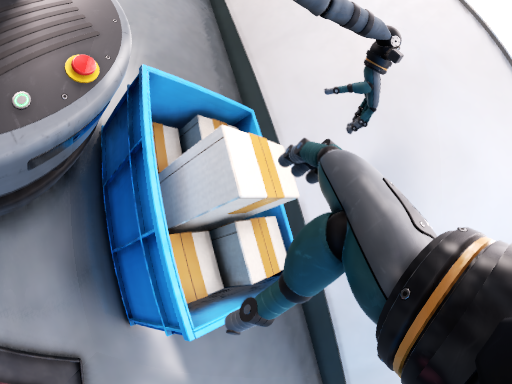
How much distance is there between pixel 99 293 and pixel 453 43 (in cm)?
112.9

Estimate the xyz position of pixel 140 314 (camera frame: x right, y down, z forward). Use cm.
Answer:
(-18.7, 19.8, 31.6)

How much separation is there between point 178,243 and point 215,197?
0.12 metres

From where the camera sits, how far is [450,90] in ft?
1.63

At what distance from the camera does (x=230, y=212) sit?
1.170 feet

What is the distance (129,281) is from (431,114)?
85.0cm

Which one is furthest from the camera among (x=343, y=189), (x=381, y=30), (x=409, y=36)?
(x=409, y=36)

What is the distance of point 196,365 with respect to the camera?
396 millimetres

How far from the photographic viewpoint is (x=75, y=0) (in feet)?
0.64

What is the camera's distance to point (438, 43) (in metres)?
0.50

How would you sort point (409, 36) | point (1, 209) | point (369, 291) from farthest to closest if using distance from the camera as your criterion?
point (409, 36)
point (1, 209)
point (369, 291)

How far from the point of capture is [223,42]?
1045 mm

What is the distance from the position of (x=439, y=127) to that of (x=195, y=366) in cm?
88.0

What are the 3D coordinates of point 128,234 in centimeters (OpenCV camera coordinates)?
(-19.8, 6.6, 32.6)

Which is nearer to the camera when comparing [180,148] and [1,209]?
[1,209]

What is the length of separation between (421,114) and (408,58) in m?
0.20

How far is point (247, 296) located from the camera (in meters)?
0.36

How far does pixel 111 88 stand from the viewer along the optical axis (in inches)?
9.28

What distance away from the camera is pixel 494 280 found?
0.104 ft

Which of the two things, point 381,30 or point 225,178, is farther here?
point 381,30

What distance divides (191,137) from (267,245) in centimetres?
26.2

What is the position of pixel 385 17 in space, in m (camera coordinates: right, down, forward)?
(0.464, -0.625, 0.594)

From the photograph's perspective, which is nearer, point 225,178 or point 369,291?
point 369,291
